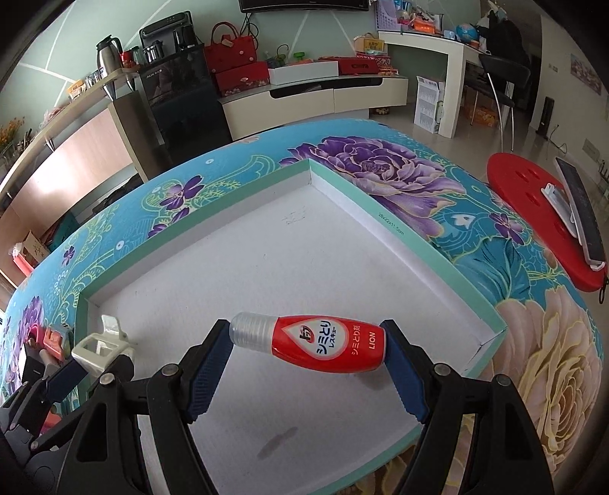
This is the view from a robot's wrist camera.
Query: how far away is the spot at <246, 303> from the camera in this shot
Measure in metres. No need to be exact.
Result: Around 0.17 metres.
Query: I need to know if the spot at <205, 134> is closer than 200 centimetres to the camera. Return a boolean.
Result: true
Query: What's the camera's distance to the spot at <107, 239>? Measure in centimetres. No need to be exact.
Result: The camera is 24 centimetres from the spot at <107, 239>.
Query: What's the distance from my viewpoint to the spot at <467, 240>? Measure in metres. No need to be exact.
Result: Depth: 0.17 metres.
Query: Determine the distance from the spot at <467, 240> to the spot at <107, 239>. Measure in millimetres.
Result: About 429 millimetres.
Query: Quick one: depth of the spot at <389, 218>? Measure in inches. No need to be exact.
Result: I'd say 7 inches.
